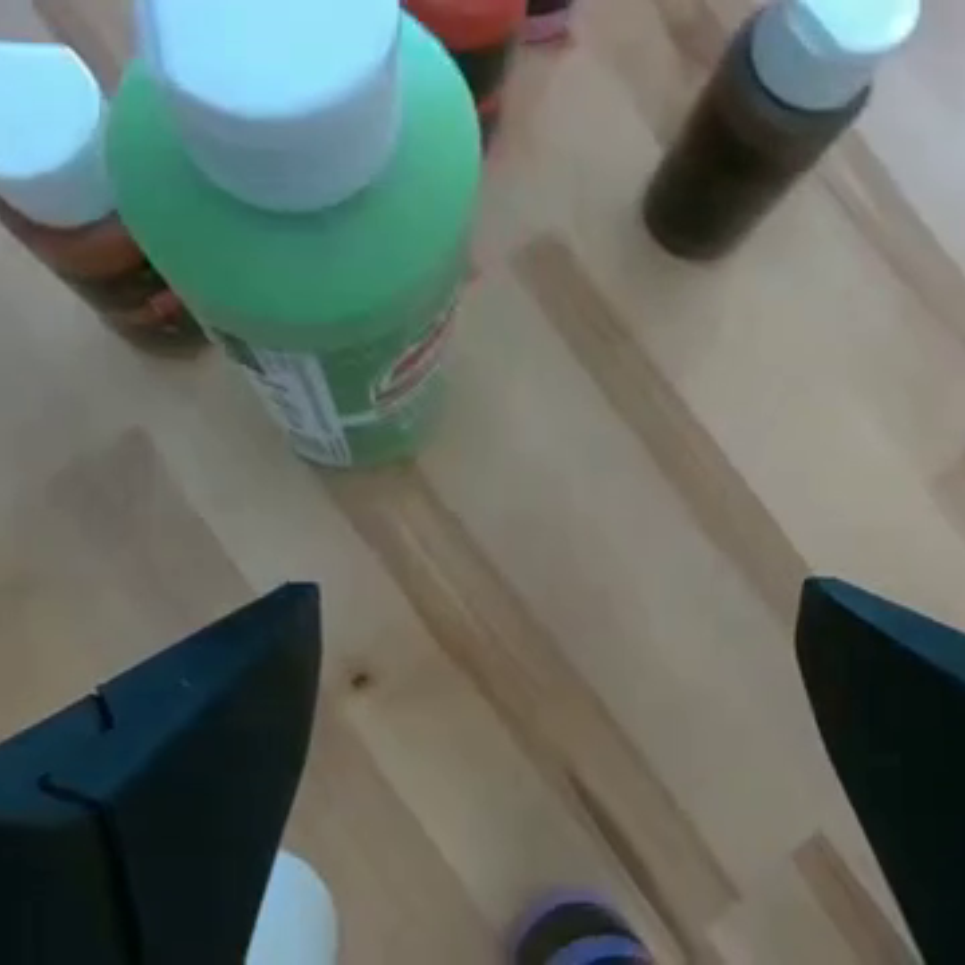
### From the wrist camera, does the green bottle located at (304, 229) show up left or right of the gripper? Answer in a sentence.
In this image, the green bottle located at (304, 229) sits on the gripper's left.

### remaining TCP advance to the green bottle located at (304, 229)? Answer in a sentence.
Moving straight along its axis, the tool tip reaches the level of the green bottle located at (304, 229) after 1.6 cm.

